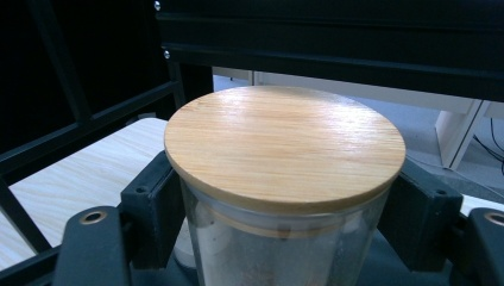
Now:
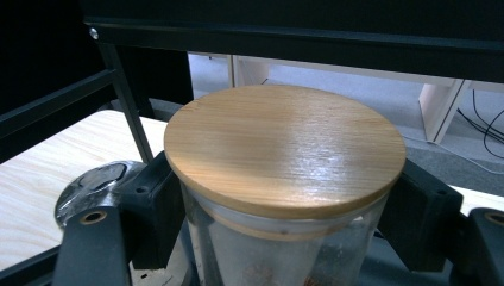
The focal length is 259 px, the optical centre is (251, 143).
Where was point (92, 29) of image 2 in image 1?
[165, 51]
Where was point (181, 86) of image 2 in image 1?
hidden
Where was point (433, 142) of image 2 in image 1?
[449, 168]
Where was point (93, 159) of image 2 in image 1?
[143, 155]
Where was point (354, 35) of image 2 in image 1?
[359, 61]
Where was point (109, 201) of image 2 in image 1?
hidden
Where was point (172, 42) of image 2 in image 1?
[226, 62]
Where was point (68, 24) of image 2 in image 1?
[112, 45]
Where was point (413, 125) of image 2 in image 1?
[428, 151]
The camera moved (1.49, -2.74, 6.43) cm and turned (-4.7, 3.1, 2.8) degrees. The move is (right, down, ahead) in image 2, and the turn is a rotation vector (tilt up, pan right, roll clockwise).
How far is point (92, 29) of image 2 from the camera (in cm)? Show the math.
Match in image 1: (165, 51)
Lens distortion: small
With the camera's turn undone = (165, 51) rotated by (4.7, -3.1, -2.8) degrees = (141, 29)
Disparity in x = 141 - 92 = 49 px
Pixels from centre = 141 - 251 = -110 px
Depth = (focal length * move right - pixels from centre * move ahead) / disparity = (259 * 1.49 - (-110) * 6.43) / 49 = (385.91 - (-707.3)) / 49 = 1093.21 / 49 = 22.3 cm
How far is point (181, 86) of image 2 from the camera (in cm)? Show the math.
Match in image 1: hidden, so can't triangulate
Estimated depth: about 139.3 cm
